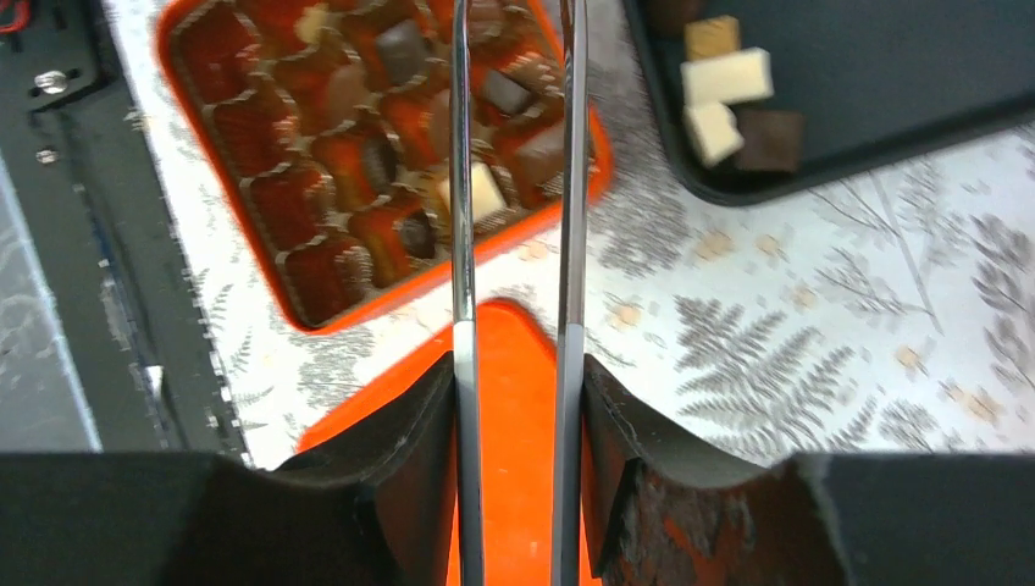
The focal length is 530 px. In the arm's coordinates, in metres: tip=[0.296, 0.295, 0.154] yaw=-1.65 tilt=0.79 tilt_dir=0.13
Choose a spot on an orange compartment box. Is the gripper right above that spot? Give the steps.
Orange compartment box: at (310, 79)
Going straight down, the gripper lands at: (577, 302)
Gap right in the picture ≈ -0.142 m
Gap up in the picture ≈ 0.122 m
Picture right, in the arm's axes = (cos(yaw), sin(yaw)) = (cos(-1.65), sin(-1.65)) = (-0.079, -0.997)
Picture up, in the arm's axes = (-sin(yaw), cos(yaw)) = (0.997, -0.079)
Move = gap right × picture right + gap up × picture up = -0.142 × (-0.079, -0.997) + 0.122 × (0.997, -0.079) = (0.133, 0.132) m
Target = tip + move = (0.296, 0.295) + (0.133, 0.132) = (0.429, 0.427) m
Distance to move = √(0.133² + 0.132²) = 0.187 m
Lined up (within 0.02 m)? 0.187 ≥ 0.02, so no
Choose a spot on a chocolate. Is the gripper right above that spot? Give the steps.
Chocolate: at (770, 127)
Going straight down, the gripper lands at: (577, 302)
Gap right in the picture ≈ 0.092 m
Gap up in the picture ≈ 0.087 m
Picture right, in the arm's axes = (cos(yaw), sin(yaw)) = (cos(-1.65), sin(-1.65)) = (-0.079, -0.997)
Picture up, in the arm's axes = (-sin(yaw), cos(yaw)) = (0.997, -0.079)
Move = gap right × picture right + gap up × picture up = 0.092 × (-0.079, -0.997) + 0.087 × (0.997, -0.079) = (0.079, -0.099) m
Target = tip + move = (0.296, 0.295) + (0.079, -0.099) = (0.375, 0.196) m
Distance to move = √(0.079² + (-0.099)²) = 0.127 m
Lined up (within 0.02 m)? 0.127 ≥ 0.02, so no
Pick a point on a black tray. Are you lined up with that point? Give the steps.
Black tray: at (903, 73)
Going straight down, the gripper lands at: (577, 302)
Gap right in the picture ≈ 0.154 m
Gap up in the picture ≈ 0.113 m
Picture right, in the arm's axes = (cos(yaw), sin(yaw)) = (cos(-1.65), sin(-1.65)) = (-0.079, -0.997)
Picture up, in the arm's axes = (-sin(yaw), cos(yaw)) = (0.997, -0.079)
Move = gap right × picture right + gap up × picture up = 0.154 × (-0.079, -0.997) + 0.113 × (0.997, -0.079) = (0.100, -0.162) m
Target = tip + move = (0.296, 0.295) + (0.100, -0.162) = (0.396, 0.133) m
Distance to move = √(0.100² + (-0.162)²) = 0.190 m
Lined up (within 0.02 m)? 0.190 ≥ 0.02, so no
